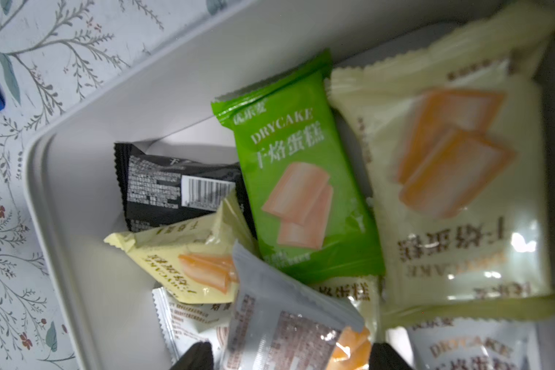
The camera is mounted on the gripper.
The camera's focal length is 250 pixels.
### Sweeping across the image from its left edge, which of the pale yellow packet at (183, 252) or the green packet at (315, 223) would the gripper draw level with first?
the pale yellow packet

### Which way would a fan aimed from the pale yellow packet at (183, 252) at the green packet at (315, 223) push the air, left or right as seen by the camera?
right

